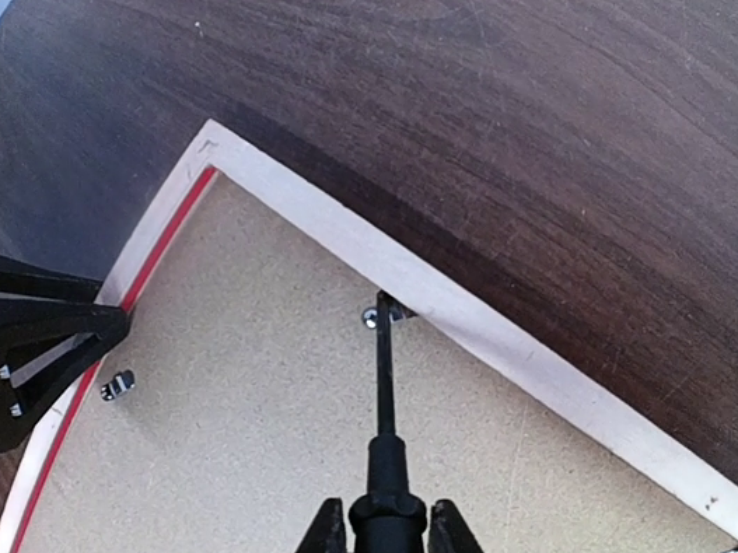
- the backing board @ <276, 496> z-depth: 6.7 inches
- depth of the screwdriver @ <387, 473>: 3.6 inches
- the spot at <455, 485> depth value: 6.1 inches
- range delta the spot at <228, 30> minus the spot at <696, 412>: 2.9 inches
- the spot at <338, 263> range from camera: 7.0 inches
